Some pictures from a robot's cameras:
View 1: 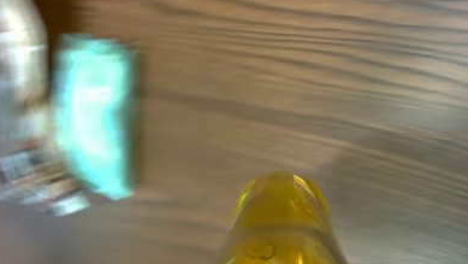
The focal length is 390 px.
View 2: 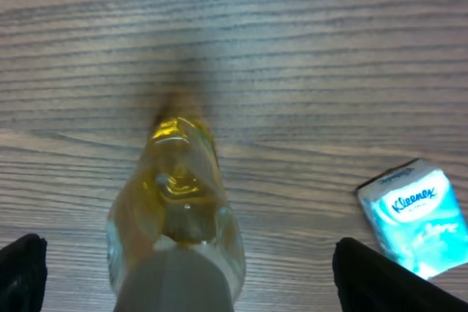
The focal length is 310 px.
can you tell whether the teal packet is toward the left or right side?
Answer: right
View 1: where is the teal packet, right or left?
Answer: left
